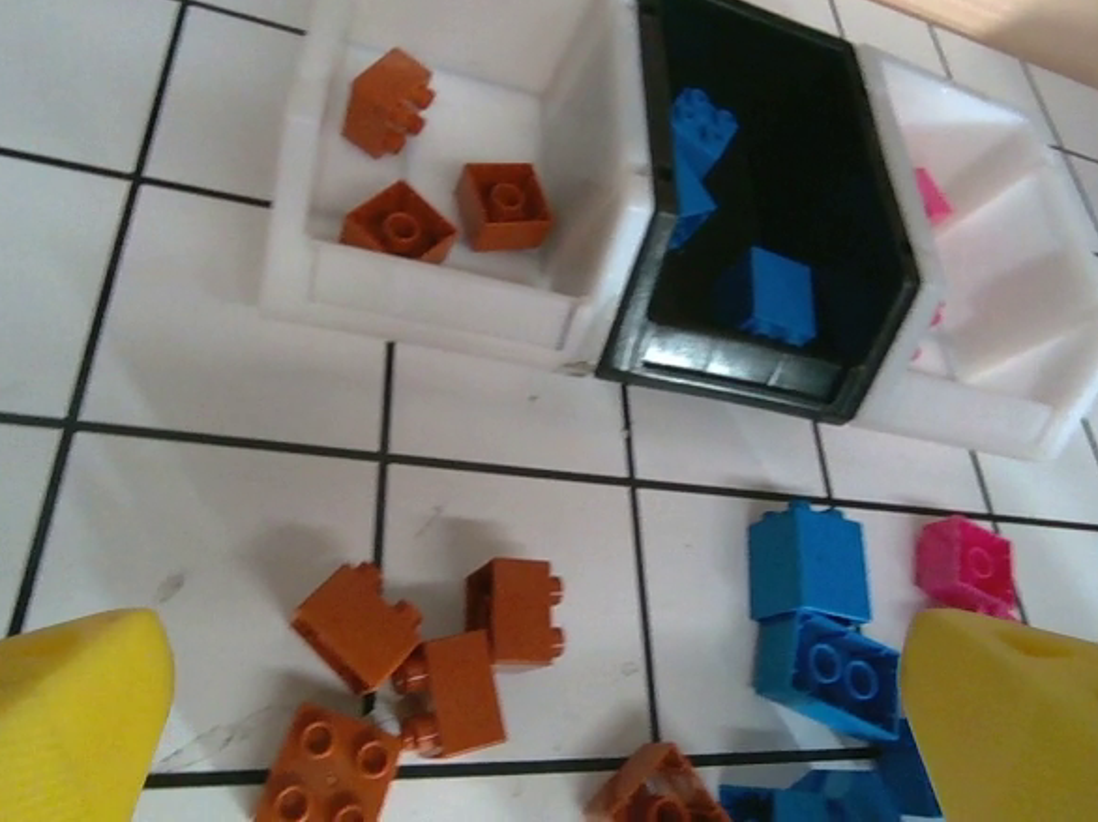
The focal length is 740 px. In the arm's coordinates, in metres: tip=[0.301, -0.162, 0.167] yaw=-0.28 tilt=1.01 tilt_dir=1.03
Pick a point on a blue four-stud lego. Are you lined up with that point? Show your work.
Blue four-stud lego: at (765, 293)
Where the gripper would land, going straight down: (341, 718)
Gap right in the picture ≈ 0.158 m
Gap up in the picture ≈ 0.171 m
Picture right, in the arm's axes = (cos(yaw), sin(yaw)) = (cos(-0.28), sin(-0.28)) = (0.961, -0.276)
Picture up, in the arm's axes = (-sin(yaw), cos(yaw)) = (0.276, 0.961)
Move = gap right * picture right + gap up * picture up = 0.158 * (0.961, -0.276) + 0.171 * (0.276, 0.961) = (0.199, 0.121) m
New position = tip + move = (0.301, -0.162) + (0.199, 0.121) = (0.500, -0.041) m
Length of the move = sqrt(0.199^2 + 0.121^2) = 0.233 m
Lined up (within 0.02 m)? 0.233 >= 0.02, so no
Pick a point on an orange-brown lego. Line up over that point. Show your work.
Orange-brown lego: at (366, 635)
Where the gripper would land, going straight down: (341, 718)
Gap right in the picture ≈ 0.002 m
Gap up in the picture ≈ 0.021 m
Picture right, in the arm's axes = (cos(yaw), sin(yaw)) = (cos(-0.28), sin(-0.28)) = (0.961, -0.276)
Picture up, in the arm's axes = (-sin(yaw), cos(yaw)) = (0.276, 0.961)
Move = gap right * picture right + gap up * picture up = 0.002 * (0.961, -0.276) + 0.021 * (0.276, 0.961) = (0.008, 0.020) m
New position = tip + move = (0.301, -0.162) + (0.008, 0.020) = (0.309, -0.142) m
Length of the move = sqrt(0.008^2 + 0.020^2) = 0.022 m
Lined up before the move (within 0.02 m)? 0.022 >= 0.02, so no
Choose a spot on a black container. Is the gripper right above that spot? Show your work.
Black container: at (799, 186)
Where the gripper would land, going straight down: (341, 718)
Gap right in the picture ≈ 0.186 m
Gap up in the picture ≈ 0.239 m
Picture right, in the arm's axes = (cos(yaw), sin(yaw)) = (cos(-0.28), sin(-0.28)) = (0.961, -0.276)
Picture up, in the arm's axes = (-sin(yaw), cos(yaw)) = (0.276, 0.961)
Move = gap right * picture right + gap up * picture up = 0.186 * (0.961, -0.276) + 0.239 * (0.276, 0.961) = (0.245, 0.178) m
New position = tip + move = (0.301, -0.162) + (0.245, 0.178) = (0.546, 0.016) m
Length of the move = sqrt(0.245^2 + 0.178^2) = 0.303 m
Lined up (within 0.02 m)? 0.303 >= 0.02, so no
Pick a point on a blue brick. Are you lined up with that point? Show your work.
Blue brick: at (808, 564)
Where the gripper would land, going straight down: (341, 718)
Gap right in the picture ≈ 0.161 m
Gap up in the picture ≈ 0.056 m
Picture right, in the arm's axes = (cos(yaw), sin(yaw)) = (cos(-0.28), sin(-0.28)) = (0.961, -0.276)
Picture up, in the arm's axes = (-sin(yaw), cos(yaw)) = (0.276, 0.961)
Move = gap right * picture right + gap up * picture up = 0.161 * (0.961, -0.276) + 0.056 * (0.276, 0.961) = (0.170, 0.009) m
New position = tip + move = (0.301, -0.162) + (0.170, 0.009) = (0.471, -0.153) m
Length of the move = sqrt(0.170^2 + 0.009^2) = 0.170 m
Lined up (within 0.02 m)? 0.170 >= 0.02, so no
